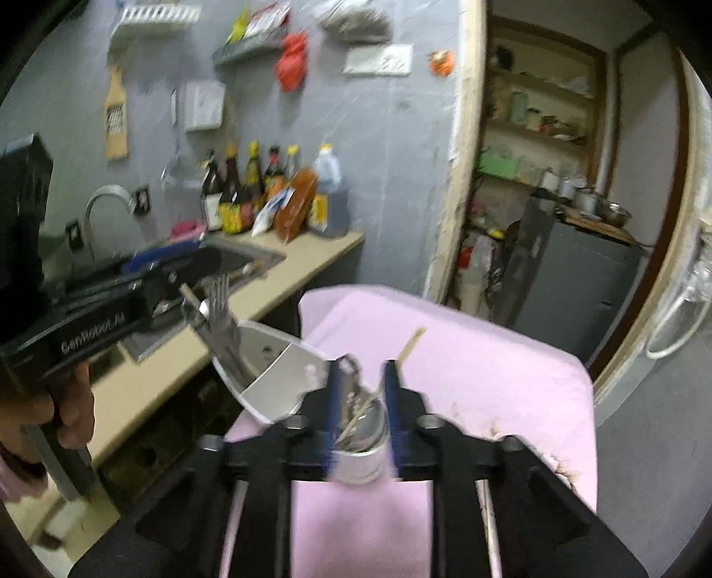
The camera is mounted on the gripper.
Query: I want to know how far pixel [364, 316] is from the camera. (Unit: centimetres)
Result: around 43.9cm
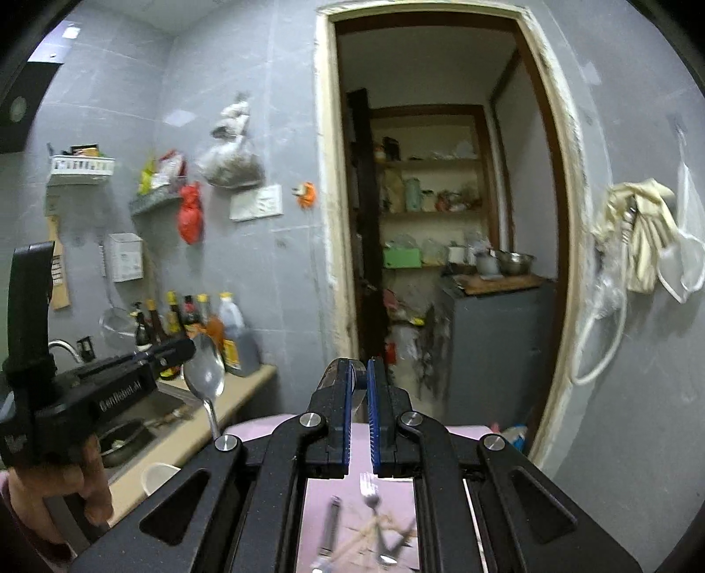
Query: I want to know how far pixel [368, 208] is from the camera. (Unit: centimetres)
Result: around 148.6cm
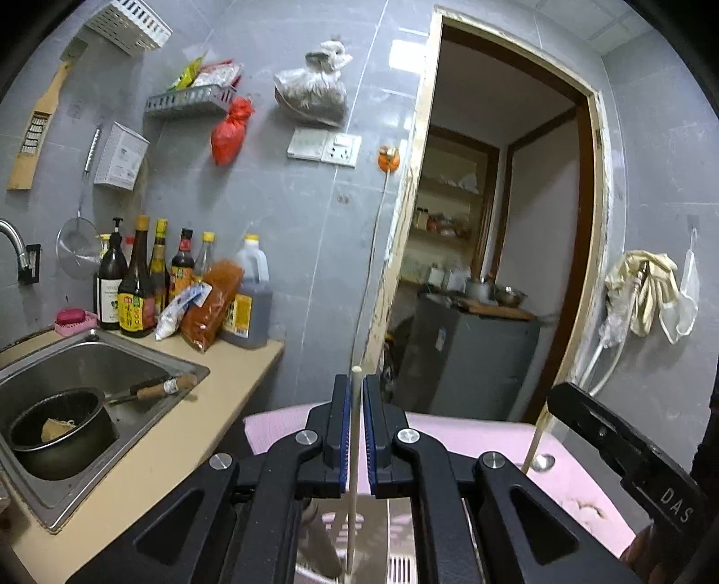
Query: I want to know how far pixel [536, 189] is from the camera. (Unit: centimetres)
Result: around 125.7cm
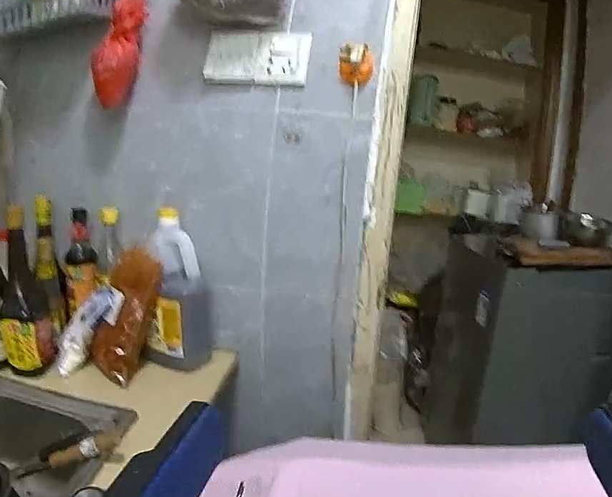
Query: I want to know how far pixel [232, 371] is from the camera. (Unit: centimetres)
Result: around 73.0cm
